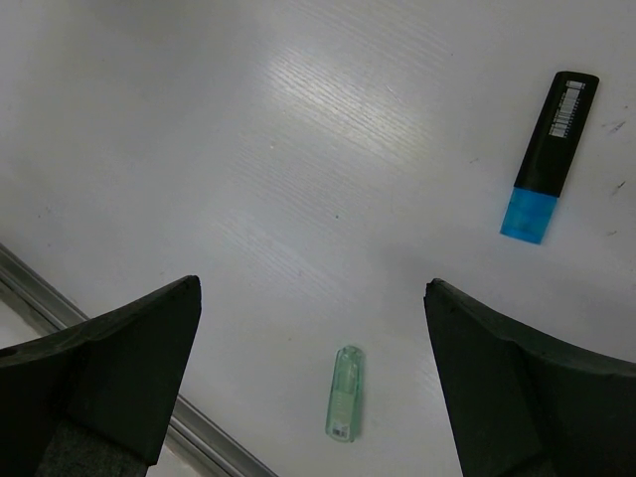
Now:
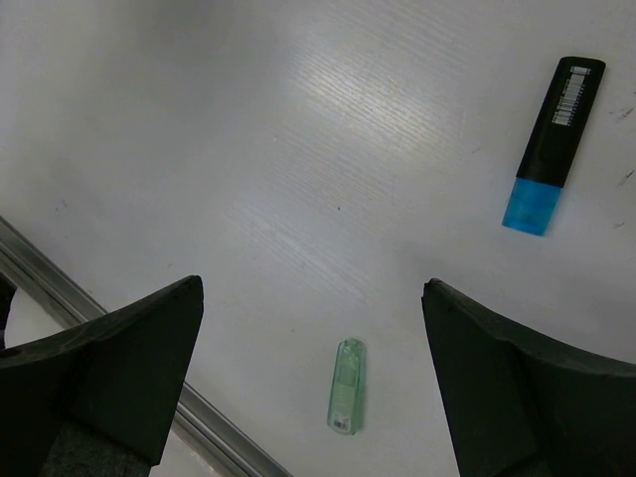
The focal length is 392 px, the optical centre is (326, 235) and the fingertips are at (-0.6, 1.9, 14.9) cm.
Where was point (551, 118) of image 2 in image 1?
[548, 130]
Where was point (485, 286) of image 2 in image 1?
[483, 293]
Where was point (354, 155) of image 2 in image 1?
[352, 164]
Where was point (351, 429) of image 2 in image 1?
[350, 437]
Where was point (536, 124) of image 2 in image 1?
[533, 136]
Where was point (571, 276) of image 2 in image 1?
[567, 282]
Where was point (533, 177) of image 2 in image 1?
[530, 187]
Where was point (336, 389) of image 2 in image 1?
[334, 396]
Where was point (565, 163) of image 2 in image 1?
[562, 173]
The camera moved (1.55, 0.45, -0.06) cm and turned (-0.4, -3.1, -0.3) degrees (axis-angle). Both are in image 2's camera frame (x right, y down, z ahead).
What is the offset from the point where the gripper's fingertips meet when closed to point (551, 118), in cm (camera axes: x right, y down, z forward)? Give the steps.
In image 1: (548, 130)
Lens distortion: small
With the camera's turn undone = (548, 130) rotated by (0.4, 3.1, 0.3) degrees = (578, 125)
Disparity in x = 578 - 551 = 27 px
Pixels from centre = 578 - 326 = 252 px
Depth = (focal length × move right - pixels from centre × move ahead) / disparity = (392 × 1.55 - 252 × (-0.06)) / 27 = (607.6 - (-15.12)) / 27 = 622.72 / 27 = 23.1 cm
Right of the camera ≈ 13.4 cm
Down from the camera ≈ -7.0 cm
From the fingertips = (right, down, depth) - fingertips = (13.4, -7.0, 23.1) - (-0.6, 1.9, 14.9) = (14.0, -8.9, 8.2) cm
Between the fingers? no
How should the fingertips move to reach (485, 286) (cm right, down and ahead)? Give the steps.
In image 1: (483, 293)
Lens distortion: small
With the camera's turn undone = (483, 293) rotated by (0.4, 3.1, 0.3) degrees = (508, 292)
Disparity in x = 508 - 485 = 23 px
Pixels from centre = 508 - 326 = 182 px
Depth = (focal length × move right - pixels from centre × move ahead) / disparity = (392 × 1.55 - 182 × (-0.06)) / 23 = (607.6 - (-10.92)) / 23 = 618.52 / 23 = 26.9 cm
Right of the camera = (x - centre x) × depth / focal length = (485 - 326) × 26.9 / 392 = 10.9 cm
Down from the camera = (y - centre y) × depth / focal length = (286 - 235) × 26.9 / 392 = 3.5 cm
From the fingertips = (right, down, depth) - fingertips = (10.9, 3.5, 26.9) - (-0.6, 1.9, 14.9) = (11.5, 1.6, 12.0) cm
Between the fingers? no
